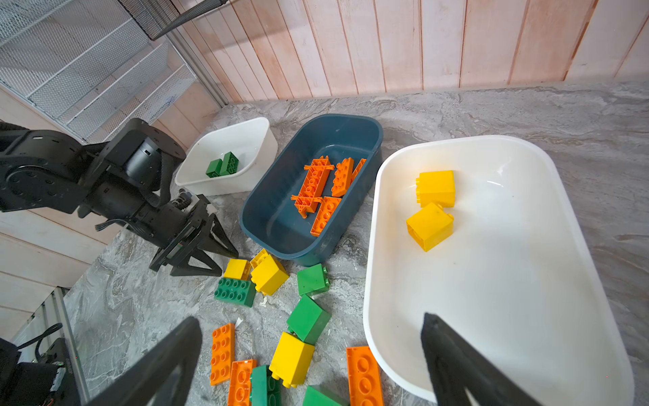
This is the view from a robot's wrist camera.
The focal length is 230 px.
Cutting the print down the middle and keeping only the left piece, would you still have most of the small yellow plastic brick seen at (x=429, y=224)?
no
If fog creeps into the image from the top edge, which of the yellow lego seen at (x=294, y=353) or the small yellow plastic brick seen at (x=429, y=224) is swallowed first?
the small yellow plastic brick
Does a tool sliding straight from the small yellow plastic brick seen at (x=429, y=224) to the yellow lego seen at (x=294, y=353) move toward the image's left edge?
yes
